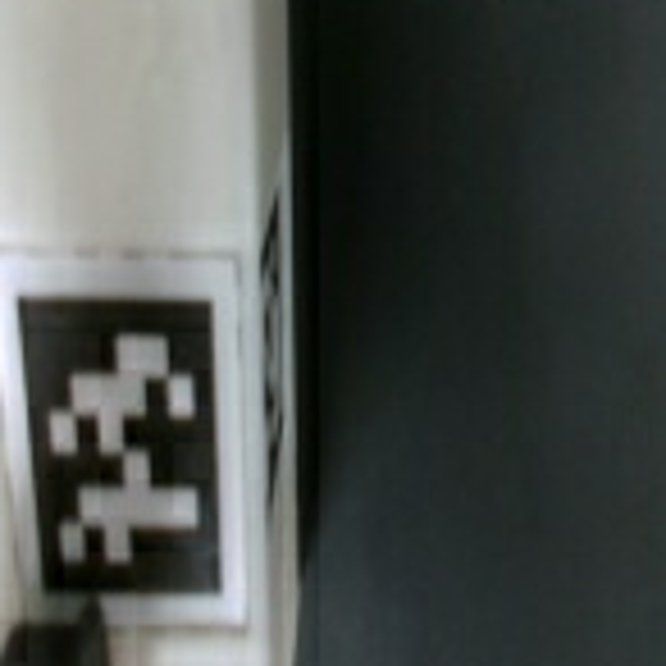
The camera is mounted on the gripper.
In terms of distance from the camera, does the spot at pixel (458, 463) exceed the spot at pixel (202, 326)?
yes
i need the depth for the spot at pixel (499, 25)
Roughly is fine. Tell me briefly.
10 cm, roughly.
Out of the spot at pixel (52, 631) and the spot at pixel (403, 631), which is closer in? Tell me briefly.
The spot at pixel (52, 631), it seems.
what depth is the spot at pixel (663, 421) at
Roughly is fine. Answer in a sentence.
The spot at pixel (663, 421) sits about 11 cm away.
Depth to the spot at pixel (248, 298), please. Roughly is fine. Tell me briefly.
Around 7 cm.
Give me the direct distance from the spot at pixel (202, 326) to the spot at pixel (663, 421). Roughly is fine. Tell me briefly.
About 7 cm apart.
